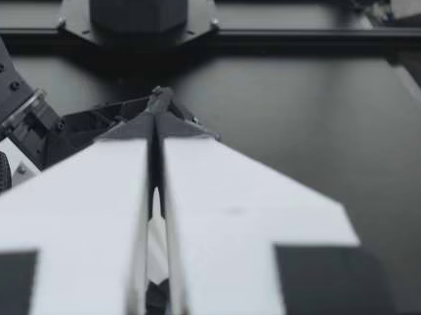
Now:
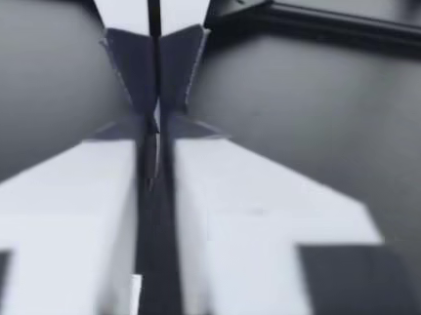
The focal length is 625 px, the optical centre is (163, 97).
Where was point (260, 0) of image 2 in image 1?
[207, 29]
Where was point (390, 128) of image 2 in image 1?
[332, 112]
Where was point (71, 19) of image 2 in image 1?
[53, 71]
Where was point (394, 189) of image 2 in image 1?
[340, 157]
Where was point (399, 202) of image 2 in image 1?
[346, 165]
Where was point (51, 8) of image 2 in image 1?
[34, 65]
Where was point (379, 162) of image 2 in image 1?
[326, 138]
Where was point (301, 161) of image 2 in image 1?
[262, 148]
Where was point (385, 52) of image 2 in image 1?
[320, 55]
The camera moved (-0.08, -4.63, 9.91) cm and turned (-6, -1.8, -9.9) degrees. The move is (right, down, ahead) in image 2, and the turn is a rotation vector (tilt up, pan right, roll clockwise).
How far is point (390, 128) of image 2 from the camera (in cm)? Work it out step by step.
In image 1: (332, 112)
Lens distortion: small
With the camera's turn undone = (332, 112) rotated by (6, 1.8, 9.9) degrees = (354, 77)
Disparity in y = 77 - 128 = -51 px
Pixels from centre = 77 - 97 = -20 px
Depth = (focal length × move down - pixels from centre × move ahead) / disparity = (625 × (-4.63) - (-20) × 9.91) / (-51) = (-2893.75 - (-198.2)) / (-51) = -2695.55 / (-51) = 52.9 cm
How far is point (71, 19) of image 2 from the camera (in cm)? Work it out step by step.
In image 1: (53, 71)
Lens distortion: small
With the camera's turn undone = (53, 71) rotated by (6, 1.8, 9.9) degrees = (84, -12)
Disparity in y = -12 - 19 = -31 px
Pixels from centre = -12 - 97 = -109 px
Depth = (focal length × move down - pixels from centre × move ahead) / disparity = (625 × (-4.63) - (-109) × 9.91) / (-31) = (-2893.75 - (-1080.19)) / (-31) = -1813.56 / (-31) = 58.5 cm
